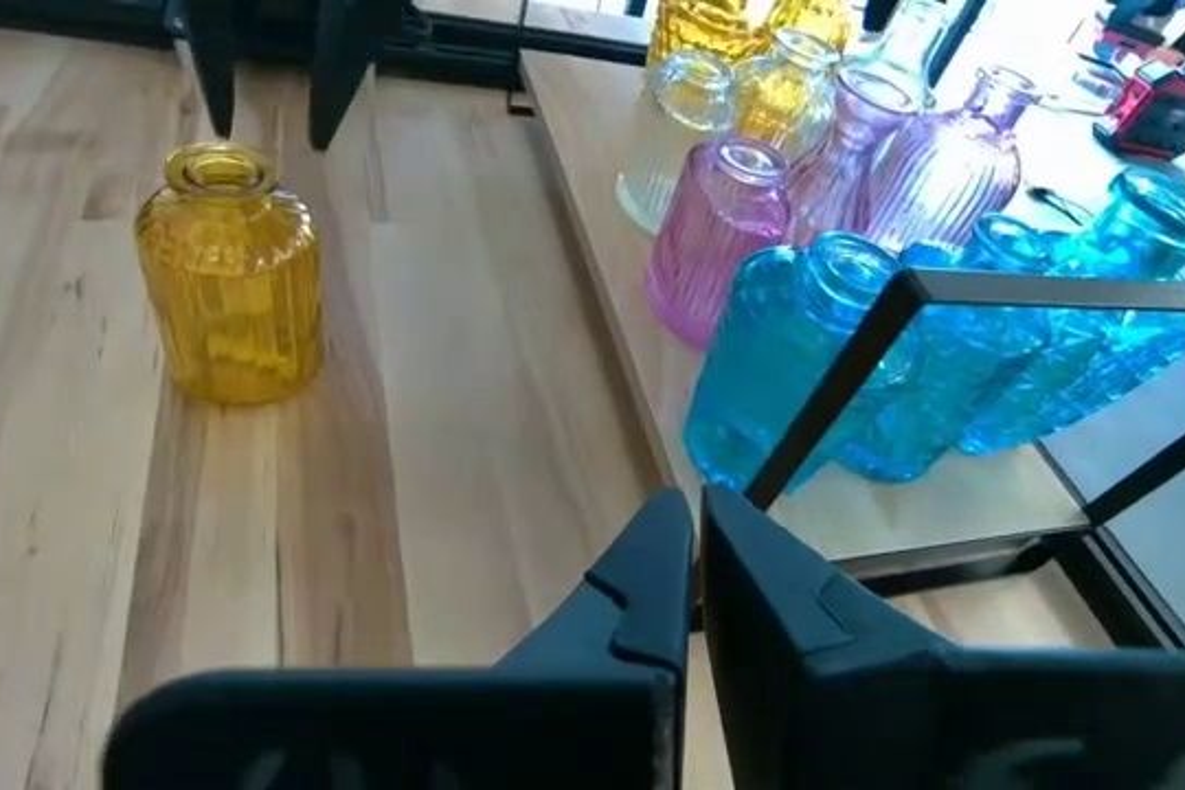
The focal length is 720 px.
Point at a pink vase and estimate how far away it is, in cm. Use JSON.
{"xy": [727, 218], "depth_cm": 29.0}
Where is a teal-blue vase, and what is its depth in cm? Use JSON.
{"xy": [1161, 227], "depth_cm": 25.0}
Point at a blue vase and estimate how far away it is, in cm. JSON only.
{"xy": [804, 288], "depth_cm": 23.2}
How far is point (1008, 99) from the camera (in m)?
0.31
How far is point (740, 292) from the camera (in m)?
0.25
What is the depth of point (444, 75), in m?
0.52
